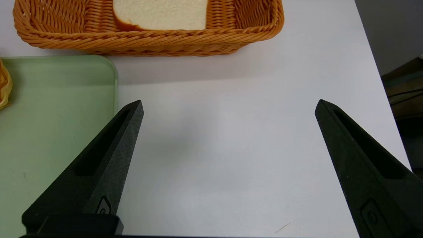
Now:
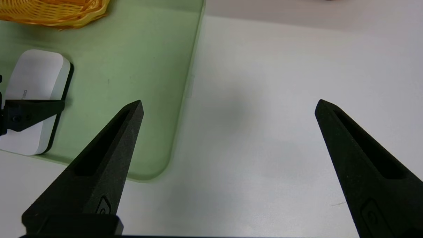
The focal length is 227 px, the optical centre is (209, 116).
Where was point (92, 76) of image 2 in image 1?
[1, 175]
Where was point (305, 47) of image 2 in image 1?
[216, 98]
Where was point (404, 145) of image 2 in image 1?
[313, 162]
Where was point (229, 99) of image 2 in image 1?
[159, 161]
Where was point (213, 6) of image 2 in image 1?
[125, 76]
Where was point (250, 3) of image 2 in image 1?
[159, 68]
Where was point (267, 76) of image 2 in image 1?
[190, 131]
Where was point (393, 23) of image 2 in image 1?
[277, 66]
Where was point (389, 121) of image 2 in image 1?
[297, 145]
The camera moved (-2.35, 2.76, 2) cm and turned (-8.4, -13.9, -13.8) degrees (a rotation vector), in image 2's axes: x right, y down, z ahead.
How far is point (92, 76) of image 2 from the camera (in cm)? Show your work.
Match in image 1: (1, 175)
Lens distortion: small
Without the rotation = (1, 175) rotated by (8.4, 13.9, 13.8) degrees = (84, 98)
Shift in y = 98 - 76 = 22 px
Pixels from centre = 98 - 116 = -18 px
Depth = (focal length * move down - pixels from centre * move ahead) / shift = (227 * 2.76 - (-18) * 2) / 22 = (626.52 - (-36)) / 22 = 662.52 / 22 = 30.1 cm
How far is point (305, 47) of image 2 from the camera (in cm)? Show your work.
Match in image 1: (216, 98)
Lens distortion: small
Without the rotation = (216, 98) rotated by (8.4, 13.9, 13.8) degrees = (282, 72)
Shift in y = 72 - 47 = 25 px
Pixels from centre = 72 - 116 = -44 px
Depth = (focal length * move down - pixels from centre * move ahead) / shift = (227 * 2.76 - (-44) * 2) / 25 = (626.52 - (-88)) / 25 = 714.52 / 25 = 28.6 cm
